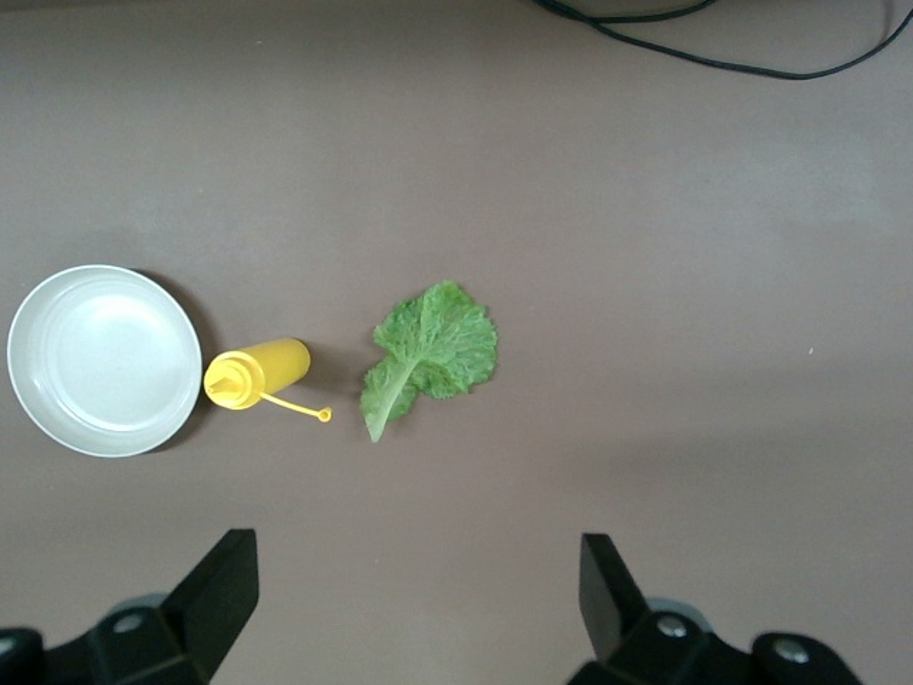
### To pick up the round beige-white plate, how wide is it across?
[A] 2.3 cm
[B] 9.7 cm
[C] 19.9 cm
[D] 4.7 cm
[C]

### Give the 3D distance separating the leaf at x=438, y=338 and the round beige-white plate at x=103, y=346.
[A] 35.2 cm
[B] 63.9 cm
[C] 19.4 cm
[D] 10.7 cm
[A]

